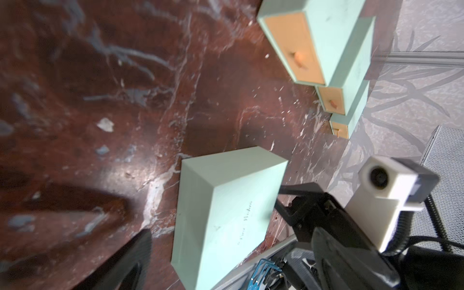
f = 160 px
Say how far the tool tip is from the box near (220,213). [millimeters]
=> approximately 14 millimeters
